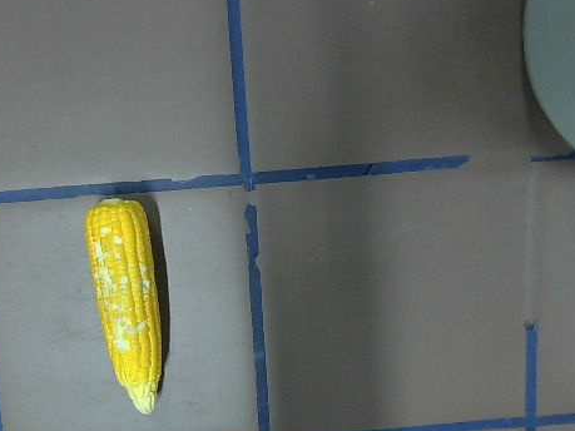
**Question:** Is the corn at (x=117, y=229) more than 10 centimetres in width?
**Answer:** No.

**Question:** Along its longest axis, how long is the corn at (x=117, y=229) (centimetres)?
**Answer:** 17.7 centimetres.

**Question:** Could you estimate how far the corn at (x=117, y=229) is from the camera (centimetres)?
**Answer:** 44.1 centimetres.

